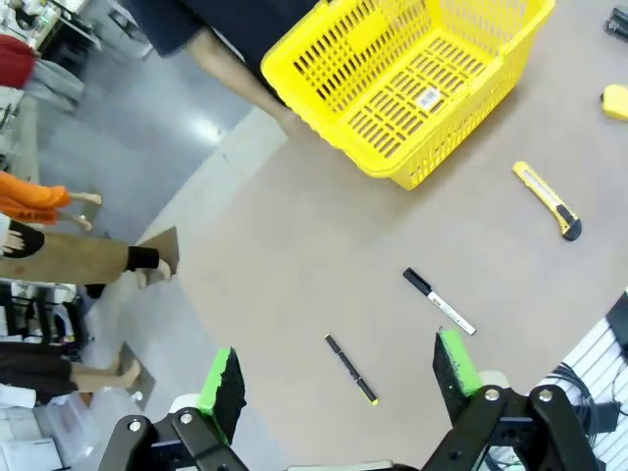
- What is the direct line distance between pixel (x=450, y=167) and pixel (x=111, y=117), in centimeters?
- 300.5 centimeters.
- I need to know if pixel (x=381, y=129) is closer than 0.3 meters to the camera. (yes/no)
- No.
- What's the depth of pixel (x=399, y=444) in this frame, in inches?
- 18.8 inches.
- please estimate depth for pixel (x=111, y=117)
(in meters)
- 2.605 meters.
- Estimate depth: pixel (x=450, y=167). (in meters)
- 0.520 meters.
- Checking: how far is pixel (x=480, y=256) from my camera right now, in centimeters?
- 48.1 centimeters.
